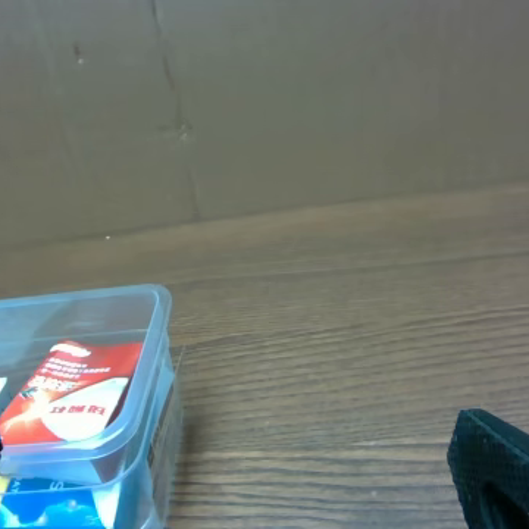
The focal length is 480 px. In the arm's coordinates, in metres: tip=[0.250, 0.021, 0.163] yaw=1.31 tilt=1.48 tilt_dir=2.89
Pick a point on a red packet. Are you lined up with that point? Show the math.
Red packet: at (66, 403)
Going straight down, the gripper lands: below the picture
Error right in the picture ≈ -0.109 m
Error up in the picture ≈ 0.133 m
Picture right, in the arm's axes = (cos(yaw), sin(yaw)) = (cos(1.31), sin(1.31)) = (0.258, 0.966)
Picture up, in the arm's axes = (-sin(yaw), cos(yaw)) = (-0.966, 0.258)
Move = error right × picture right + error up × picture up = -0.109 × (0.258, 0.966) + 0.133 × (-0.966, 0.258) = (-0.157, -0.071) m
Goal = tip + move = (0.250, 0.021) + (-0.157, -0.071) = (0.093, -0.050) m
Distance to move = √((-0.157)² + (-0.071)²) = 0.172 m
Lined up (within 0.02 m)? 0.172 ≥ 0.02, so no
